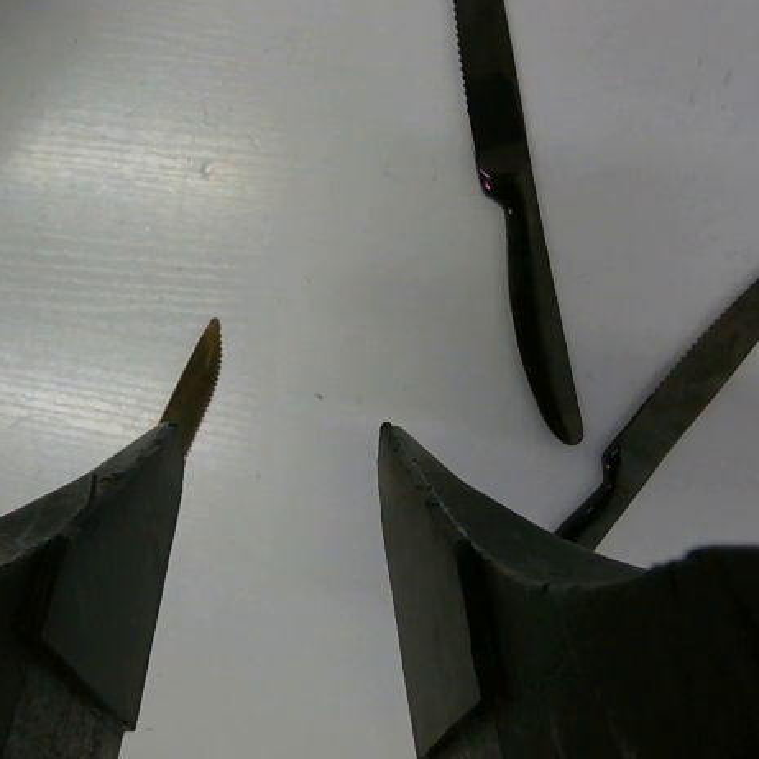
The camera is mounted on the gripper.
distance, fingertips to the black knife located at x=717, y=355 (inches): 7
